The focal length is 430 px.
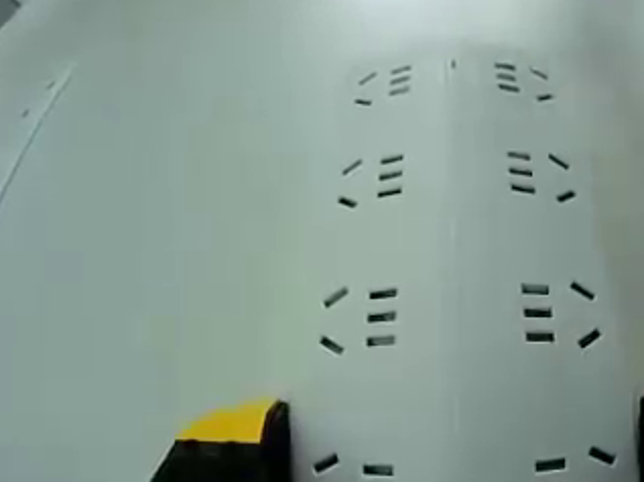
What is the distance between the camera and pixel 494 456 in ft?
0.266

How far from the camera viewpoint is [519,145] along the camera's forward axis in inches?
4.85

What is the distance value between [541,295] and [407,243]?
0.131 ft

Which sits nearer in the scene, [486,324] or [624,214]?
[486,324]

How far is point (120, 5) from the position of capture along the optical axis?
1.266 feet

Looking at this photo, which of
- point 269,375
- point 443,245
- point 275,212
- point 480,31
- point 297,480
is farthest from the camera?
point 480,31

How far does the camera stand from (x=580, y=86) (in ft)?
0.555

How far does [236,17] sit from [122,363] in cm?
24.0

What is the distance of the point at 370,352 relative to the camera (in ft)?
0.340

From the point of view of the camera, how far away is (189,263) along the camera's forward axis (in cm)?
17.9

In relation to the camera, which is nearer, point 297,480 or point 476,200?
point 297,480

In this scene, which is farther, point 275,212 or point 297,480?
point 275,212

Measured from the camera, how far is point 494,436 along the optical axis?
0.083 metres

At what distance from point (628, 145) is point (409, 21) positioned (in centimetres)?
14.6

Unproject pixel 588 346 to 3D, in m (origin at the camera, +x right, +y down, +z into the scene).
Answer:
(0.063, 0.028, 0.089)

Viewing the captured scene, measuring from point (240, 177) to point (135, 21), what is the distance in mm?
270

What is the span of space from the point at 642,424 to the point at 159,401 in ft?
0.526

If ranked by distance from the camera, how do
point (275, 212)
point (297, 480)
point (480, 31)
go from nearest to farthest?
1. point (297, 480)
2. point (275, 212)
3. point (480, 31)

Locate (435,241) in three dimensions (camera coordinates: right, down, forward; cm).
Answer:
(3.2, 0.0, 11.7)

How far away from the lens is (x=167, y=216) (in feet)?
0.644

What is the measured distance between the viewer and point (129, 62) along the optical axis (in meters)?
0.295

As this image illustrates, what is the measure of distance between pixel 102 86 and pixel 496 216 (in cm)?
30.5

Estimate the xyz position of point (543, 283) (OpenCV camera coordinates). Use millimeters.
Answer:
(57, 12, 100)
